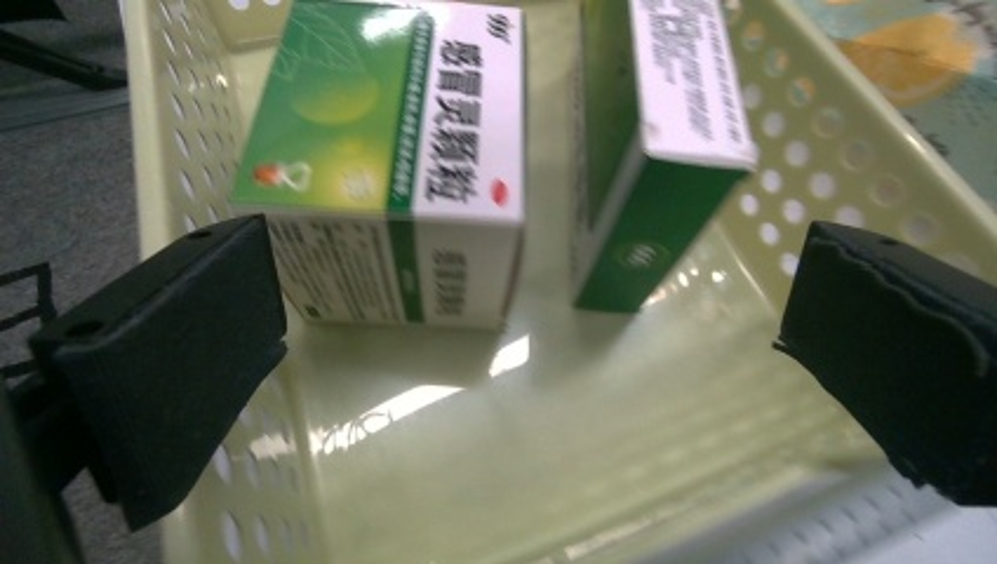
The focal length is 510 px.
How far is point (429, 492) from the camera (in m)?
0.170
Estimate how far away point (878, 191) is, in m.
0.161
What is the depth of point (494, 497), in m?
0.171
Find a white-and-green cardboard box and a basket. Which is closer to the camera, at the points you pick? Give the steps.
White-and-green cardboard box: at (382, 177), depth ≈ 13.3 cm
Basket: at (579, 438), depth ≈ 18.3 cm
Compare the depths: 13.3 < 18.3
Closer: white-and-green cardboard box
